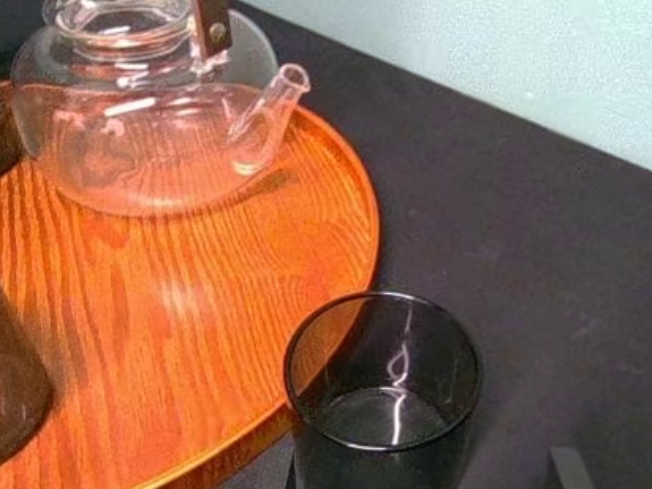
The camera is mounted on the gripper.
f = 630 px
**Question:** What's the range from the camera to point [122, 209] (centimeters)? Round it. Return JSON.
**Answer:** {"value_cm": 34}

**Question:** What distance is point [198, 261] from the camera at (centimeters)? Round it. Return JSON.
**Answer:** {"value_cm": 33}

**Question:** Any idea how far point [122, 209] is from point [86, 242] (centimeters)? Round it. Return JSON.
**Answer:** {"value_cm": 3}

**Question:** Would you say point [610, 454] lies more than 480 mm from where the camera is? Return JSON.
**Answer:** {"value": false}

